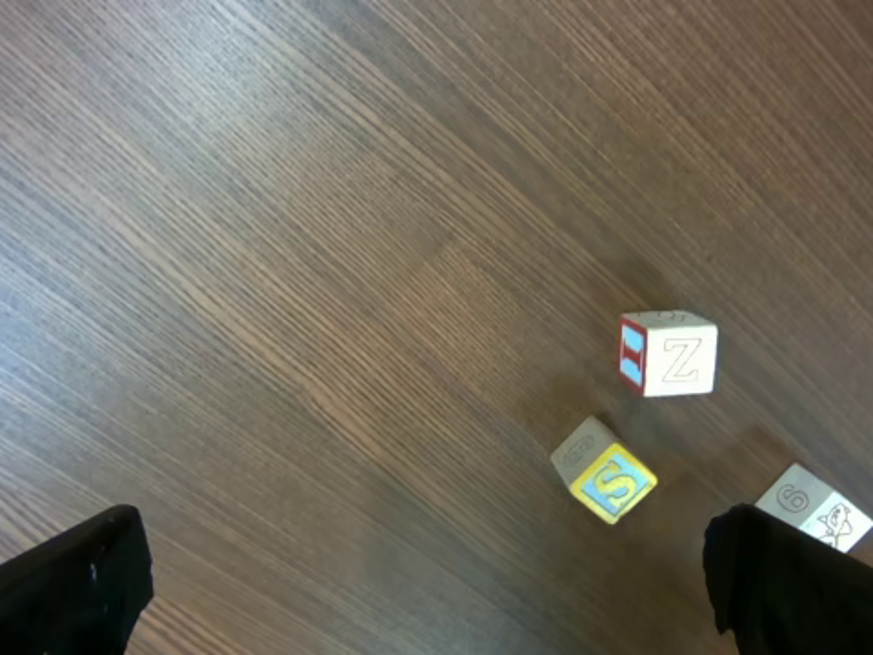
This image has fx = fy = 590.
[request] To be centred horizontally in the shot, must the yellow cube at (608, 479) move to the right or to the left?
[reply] left
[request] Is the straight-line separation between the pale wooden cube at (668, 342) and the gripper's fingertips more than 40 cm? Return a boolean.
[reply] False
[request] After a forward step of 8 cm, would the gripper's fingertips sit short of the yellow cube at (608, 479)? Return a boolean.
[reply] True
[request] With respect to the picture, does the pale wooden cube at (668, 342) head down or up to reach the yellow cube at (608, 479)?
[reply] down
